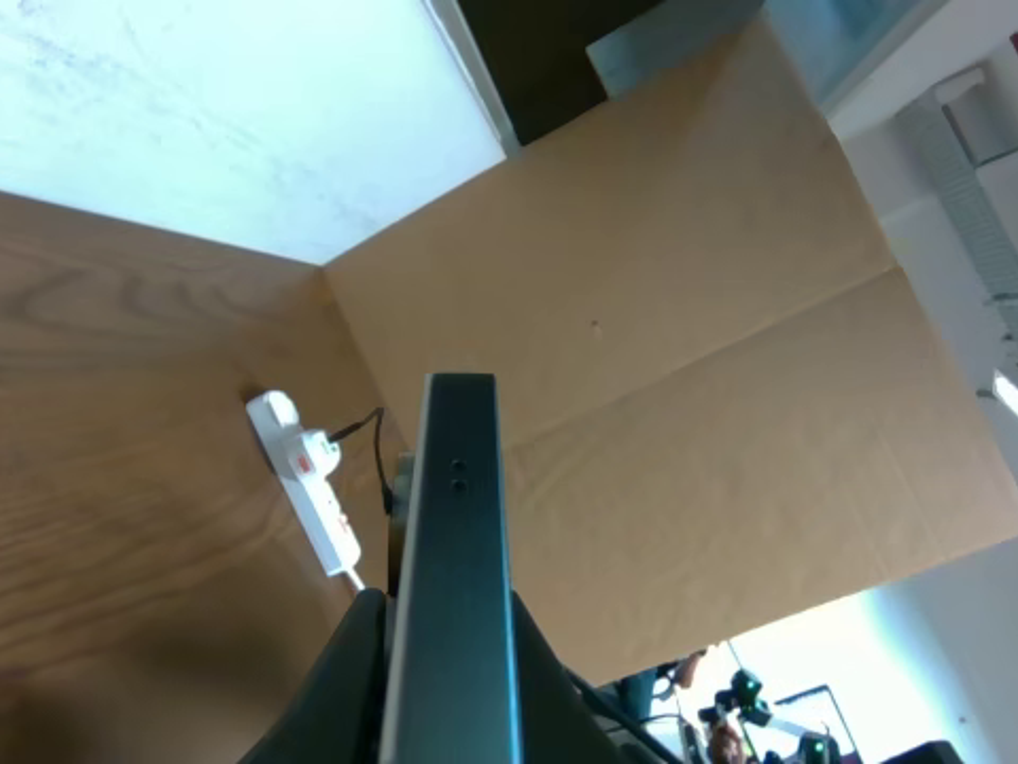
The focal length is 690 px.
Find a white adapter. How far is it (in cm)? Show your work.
Pixel: (302, 453)
Edges: (273, 391), (358, 562)
Span in pixels = √((358 − 273)² + (562 − 391)²) = 191 px
Physical span ≈ 20.9 cm
Distance from the camera = focal length × physical span / span in pixels = 690 × 20.9 / 191 = 75.5 cm
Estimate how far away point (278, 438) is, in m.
0.73
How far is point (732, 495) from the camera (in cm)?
101.4
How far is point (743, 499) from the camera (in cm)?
101.0
